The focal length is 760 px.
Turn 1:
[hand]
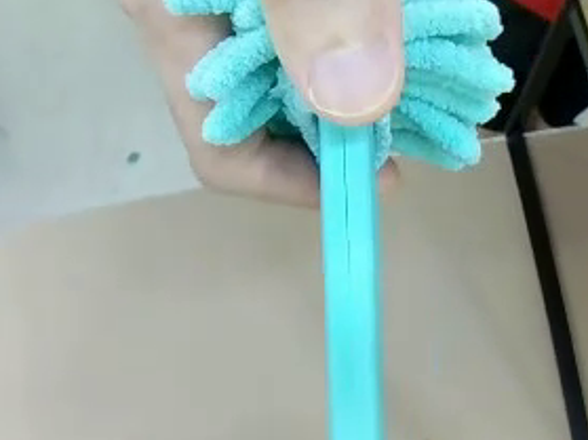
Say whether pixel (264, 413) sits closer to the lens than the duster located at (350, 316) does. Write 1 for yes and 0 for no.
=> 0
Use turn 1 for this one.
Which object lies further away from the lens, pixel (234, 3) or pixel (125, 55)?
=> pixel (125, 55)
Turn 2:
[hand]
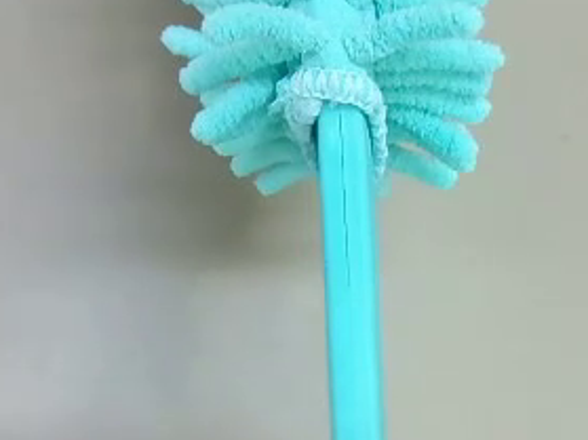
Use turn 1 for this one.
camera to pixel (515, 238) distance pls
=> 41.9 cm
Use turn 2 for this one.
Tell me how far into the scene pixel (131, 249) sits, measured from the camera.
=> 27.3 cm
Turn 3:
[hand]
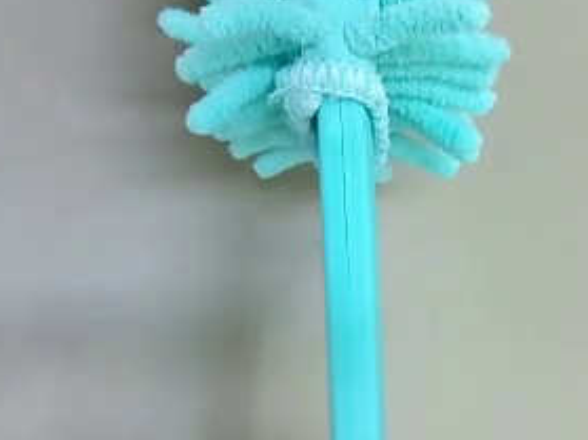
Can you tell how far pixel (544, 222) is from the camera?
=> 25.1 cm
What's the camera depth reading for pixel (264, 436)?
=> 21.6 cm
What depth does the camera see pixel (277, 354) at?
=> 22.1 cm
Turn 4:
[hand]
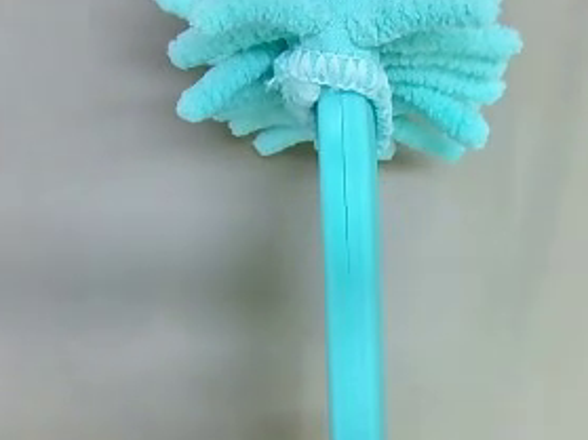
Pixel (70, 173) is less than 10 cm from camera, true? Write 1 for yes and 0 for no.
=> 0
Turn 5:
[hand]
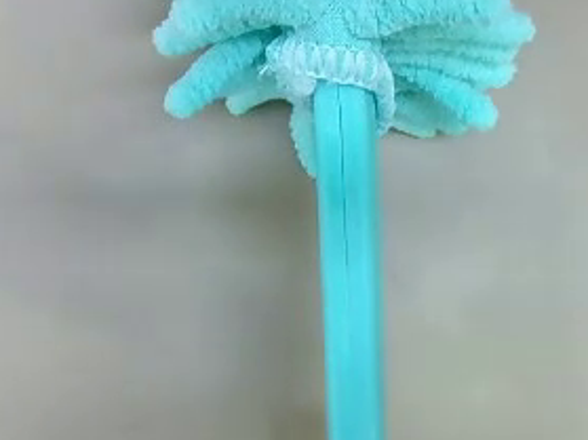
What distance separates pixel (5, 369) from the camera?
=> 18.7 cm
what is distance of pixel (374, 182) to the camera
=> 12.9 cm
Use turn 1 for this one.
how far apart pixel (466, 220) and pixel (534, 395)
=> 10.5 cm
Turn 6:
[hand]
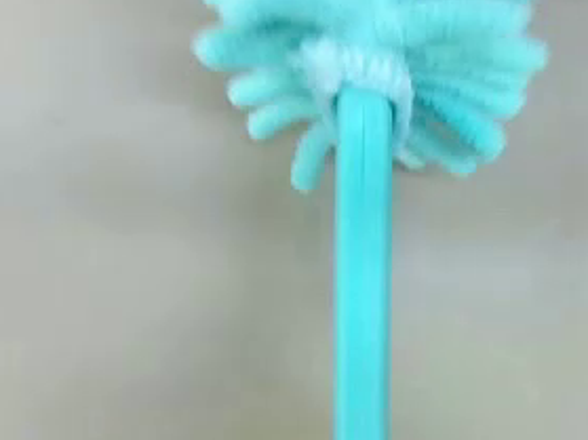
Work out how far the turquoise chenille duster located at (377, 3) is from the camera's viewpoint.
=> 13.1 cm
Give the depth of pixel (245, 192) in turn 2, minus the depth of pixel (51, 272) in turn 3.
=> 8.4 cm
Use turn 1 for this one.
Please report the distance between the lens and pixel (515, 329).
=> 40.5 cm
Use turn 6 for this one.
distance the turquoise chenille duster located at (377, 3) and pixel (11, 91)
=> 14.0 cm
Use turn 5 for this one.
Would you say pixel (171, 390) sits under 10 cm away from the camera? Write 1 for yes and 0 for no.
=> 0
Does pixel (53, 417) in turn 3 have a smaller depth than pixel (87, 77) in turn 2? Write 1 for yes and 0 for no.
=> 1
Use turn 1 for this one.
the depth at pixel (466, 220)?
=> 42.5 cm
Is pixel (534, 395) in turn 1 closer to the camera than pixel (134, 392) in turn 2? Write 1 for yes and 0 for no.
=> 0
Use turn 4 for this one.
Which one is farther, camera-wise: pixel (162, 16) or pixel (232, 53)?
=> pixel (162, 16)
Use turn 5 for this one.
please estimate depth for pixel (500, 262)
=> 19.5 cm
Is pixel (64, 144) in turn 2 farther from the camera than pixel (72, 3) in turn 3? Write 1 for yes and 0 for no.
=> 1
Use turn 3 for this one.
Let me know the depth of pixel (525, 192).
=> 25.0 cm
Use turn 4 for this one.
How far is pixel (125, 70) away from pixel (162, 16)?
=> 1.9 cm
